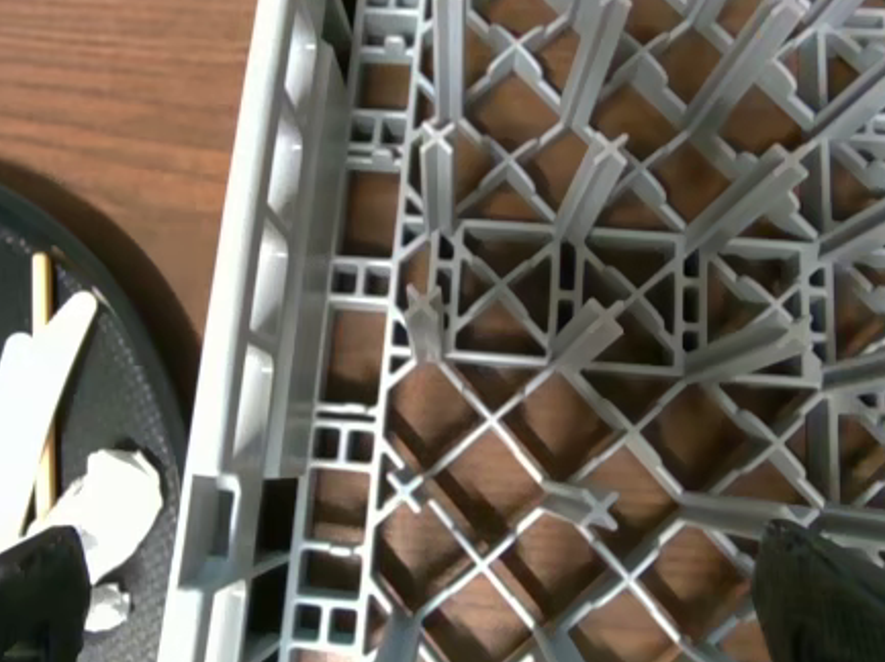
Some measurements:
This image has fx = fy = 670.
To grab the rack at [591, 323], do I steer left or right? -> Right, as far as I can tell.
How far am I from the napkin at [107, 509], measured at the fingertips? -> approx 210 millimeters
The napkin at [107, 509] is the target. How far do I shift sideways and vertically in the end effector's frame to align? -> Go 124 millimeters to the left and 99 millimeters down.
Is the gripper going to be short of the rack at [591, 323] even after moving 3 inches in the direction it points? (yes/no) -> Yes
